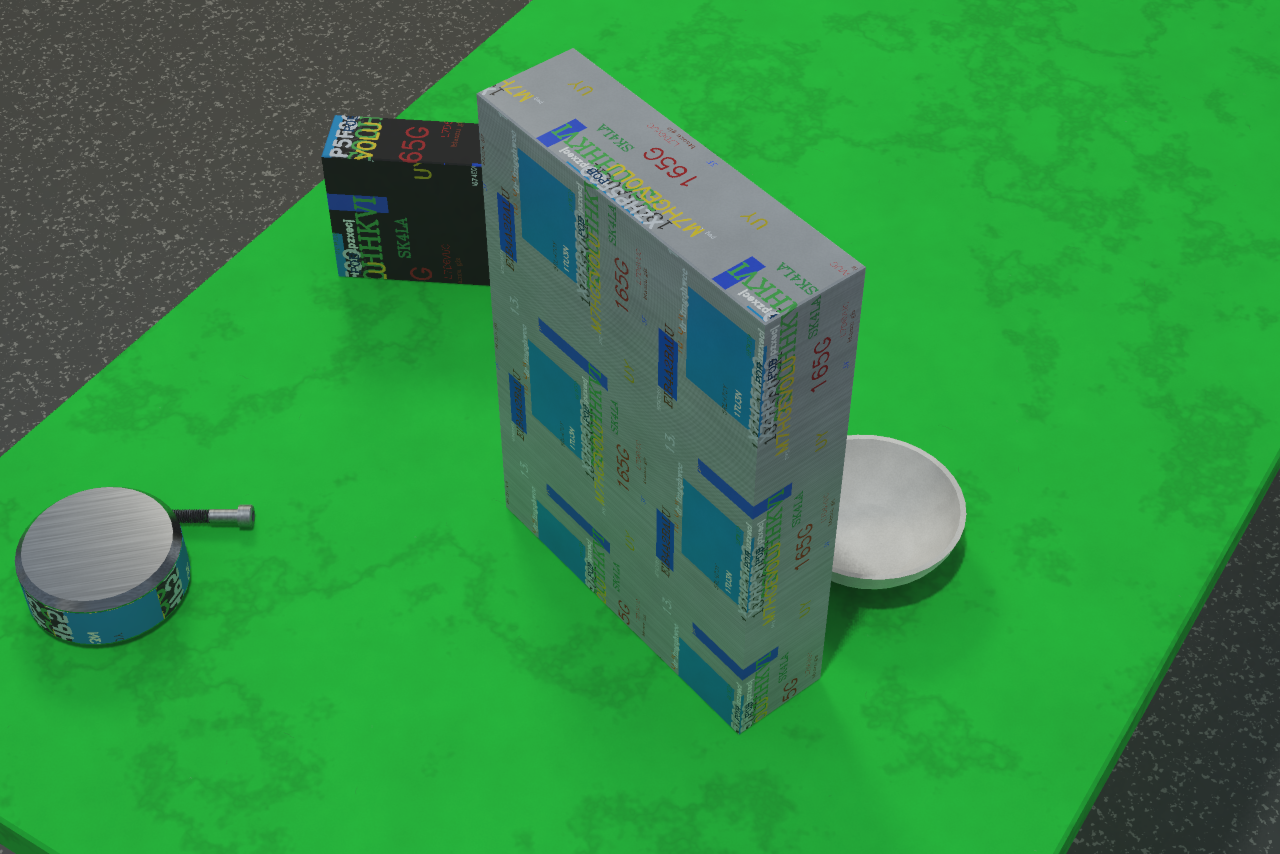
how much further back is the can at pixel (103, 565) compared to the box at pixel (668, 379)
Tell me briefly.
By about 5.7 in.
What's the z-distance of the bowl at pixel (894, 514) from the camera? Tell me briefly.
Roughly 42.5 in.
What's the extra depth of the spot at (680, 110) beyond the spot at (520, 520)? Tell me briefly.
Roughly 10.0 in.
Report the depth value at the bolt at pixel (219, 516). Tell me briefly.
42.1 in or so.
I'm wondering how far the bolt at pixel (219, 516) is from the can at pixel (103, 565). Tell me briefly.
Close to 3.1 in.
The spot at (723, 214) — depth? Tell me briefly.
Estimated at 32.6 in.
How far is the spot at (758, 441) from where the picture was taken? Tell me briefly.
Looks like 32.7 in.
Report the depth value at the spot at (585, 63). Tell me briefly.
Estimated at 35.4 in.
